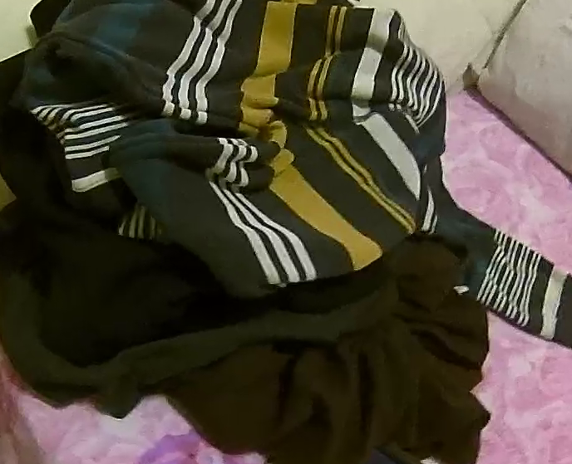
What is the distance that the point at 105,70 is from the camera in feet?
1.49

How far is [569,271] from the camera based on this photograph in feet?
2.44

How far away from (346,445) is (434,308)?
183 millimetres

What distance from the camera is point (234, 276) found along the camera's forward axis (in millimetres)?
465

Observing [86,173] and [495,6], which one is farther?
[495,6]

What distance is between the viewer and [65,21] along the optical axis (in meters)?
0.48

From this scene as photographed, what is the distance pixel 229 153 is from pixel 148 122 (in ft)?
0.23

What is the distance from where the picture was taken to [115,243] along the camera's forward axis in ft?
1.60

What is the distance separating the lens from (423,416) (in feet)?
1.70

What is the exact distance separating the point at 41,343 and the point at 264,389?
20.9 centimetres

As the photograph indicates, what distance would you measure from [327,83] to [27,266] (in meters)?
0.34

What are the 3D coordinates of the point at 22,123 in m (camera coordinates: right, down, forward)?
(-0.220, -0.098, 0.488)

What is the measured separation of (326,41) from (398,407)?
0.35 metres

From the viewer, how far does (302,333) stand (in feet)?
1.67

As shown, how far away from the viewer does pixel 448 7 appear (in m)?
0.87

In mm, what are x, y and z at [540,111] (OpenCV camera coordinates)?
(398, -192, 892)

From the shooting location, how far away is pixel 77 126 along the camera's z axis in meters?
0.47

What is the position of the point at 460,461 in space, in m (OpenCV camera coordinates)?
(0.164, 0.201, 0.520)

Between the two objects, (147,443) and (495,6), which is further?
(495,6)

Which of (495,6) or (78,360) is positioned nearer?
(78,360)

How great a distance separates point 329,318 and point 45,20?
368 millimetres
